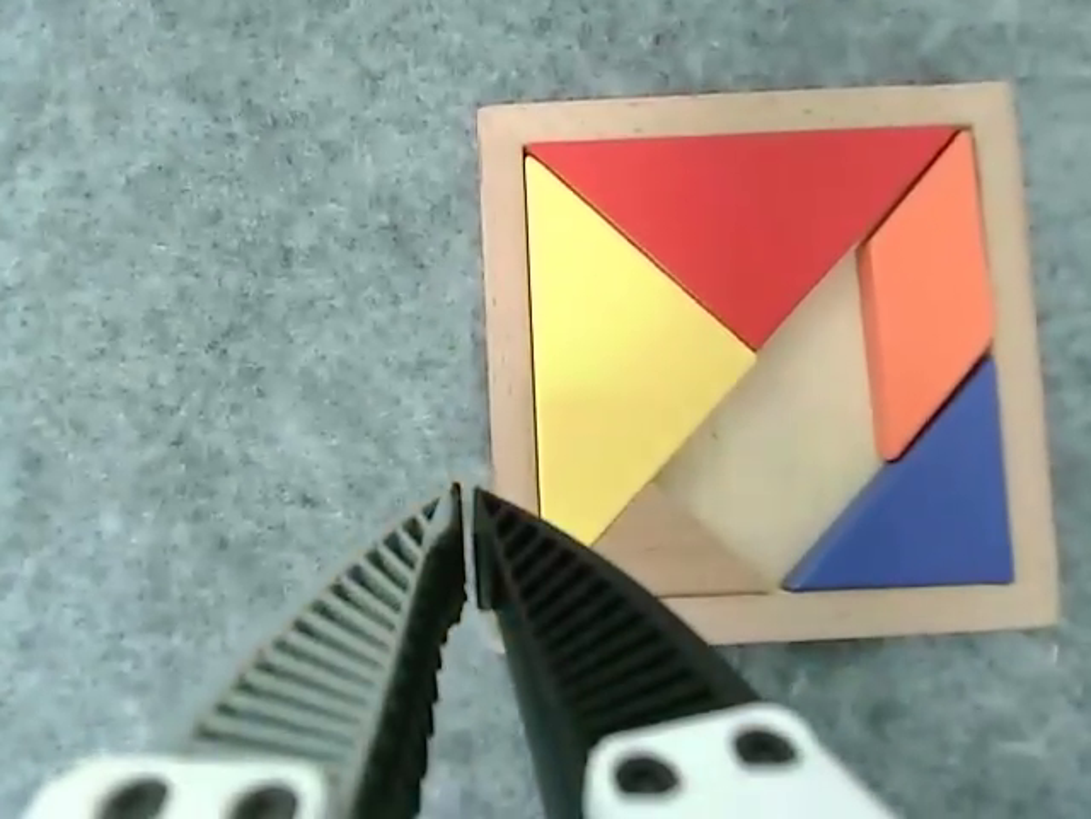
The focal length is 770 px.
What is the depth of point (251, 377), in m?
0.18
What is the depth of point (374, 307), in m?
0.18
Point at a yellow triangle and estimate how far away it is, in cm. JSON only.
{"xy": [634, 362], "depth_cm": 16.7}
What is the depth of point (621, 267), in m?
0.17
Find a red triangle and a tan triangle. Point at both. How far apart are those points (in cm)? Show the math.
Red triangle: at (747, 217), depth ~ 17.0 cm
Tan triangle: at (657, 545), depth ~ 16.7 cm
Difference in the image plane ~ 7.4 cm
Depth difference = 17.0 - 16.7 = 0.3 cm
Total distance = sqrt(difference in the image plane**2 + depth difference**2) = sqrt(7.4**2 + 0.3**2) = 7.4 cm
